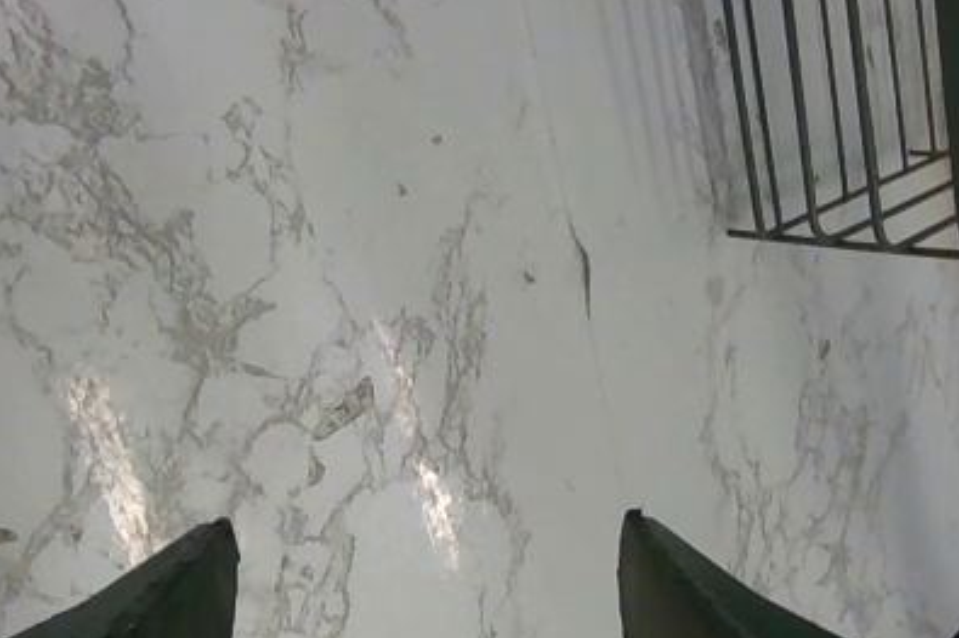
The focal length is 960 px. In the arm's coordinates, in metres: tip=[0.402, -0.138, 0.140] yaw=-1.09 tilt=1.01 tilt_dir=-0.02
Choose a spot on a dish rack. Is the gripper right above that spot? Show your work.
Dish rack: pixel (821, 47)
Where the gripper would land: (131, 476)
Error right in the picture ≈ 0.335 m
Error up in the picture ≈ 0.181 m
Picture right, in the arm's axes = (cos(yaw), sin(yaw)) = (cos(-1.09), sin(-1.09)) = (0.462, -0.887)
Picture up, in the arm's axes = (-sin(yaw), cos(yaw)) = (0.887, 0.462)
Move = error right × picture right + error up × picture up = 0.335 × (0.462, -0.887) + 0.181 × (0.887, 0.462) = (0.315, -0.214) m
Goal = tip + move = (0.402, -0.138) + (0.315, -0.214) = (0.717, -0.352) m
Length of the move = √(0.315² + (-0.214)²) = 0.381 m
Lined up (within 0.02 m)? 0.381 ≥ 0.02, so no
